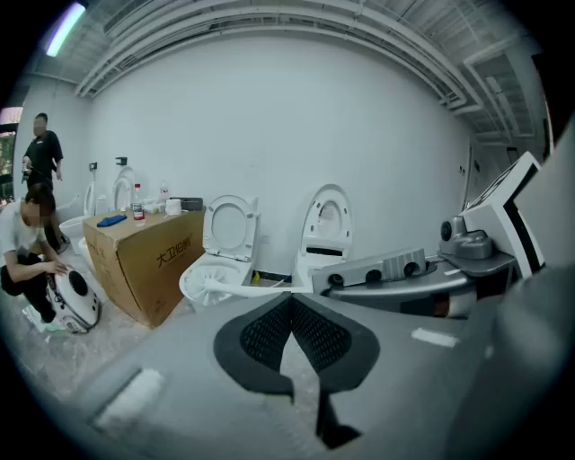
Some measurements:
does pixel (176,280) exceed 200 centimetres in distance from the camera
no
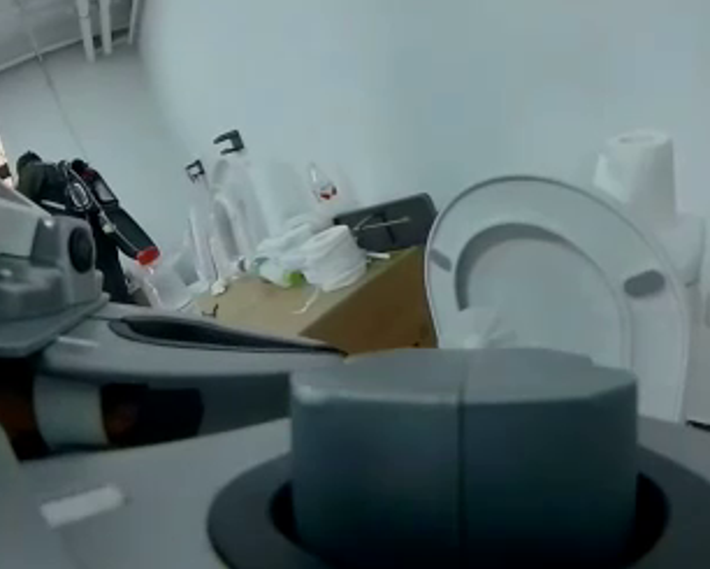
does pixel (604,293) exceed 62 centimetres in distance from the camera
no
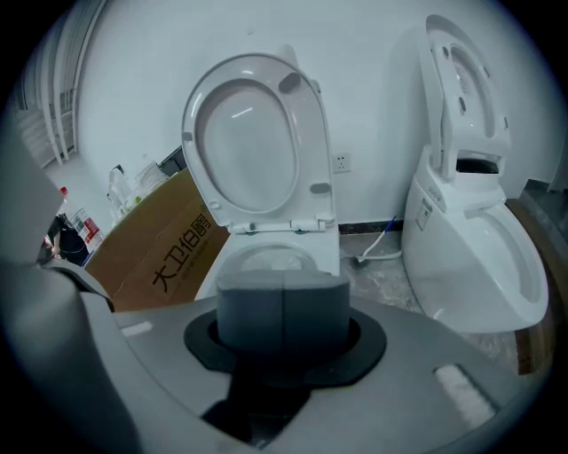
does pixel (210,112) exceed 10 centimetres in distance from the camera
yes
